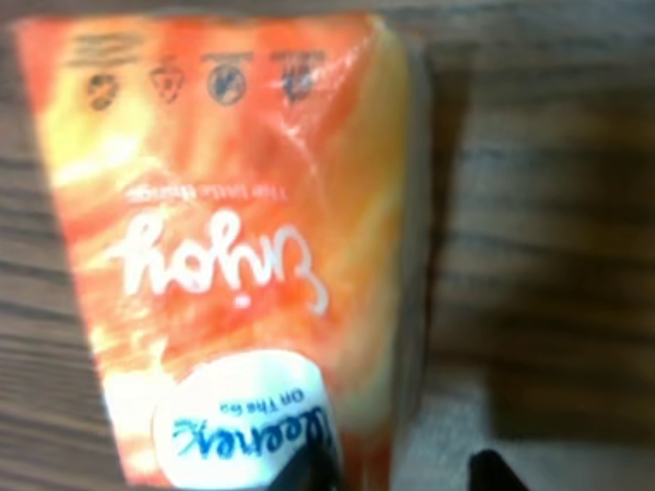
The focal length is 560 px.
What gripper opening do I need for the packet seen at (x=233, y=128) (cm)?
Just about 5.3 cm.

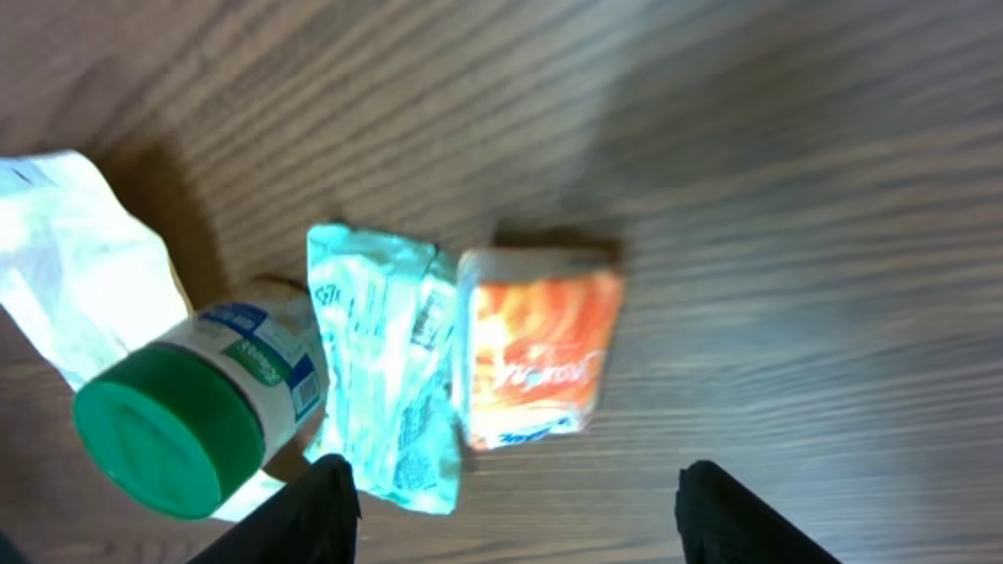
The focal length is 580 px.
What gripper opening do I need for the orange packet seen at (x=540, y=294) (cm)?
Just about 5.2 cm.

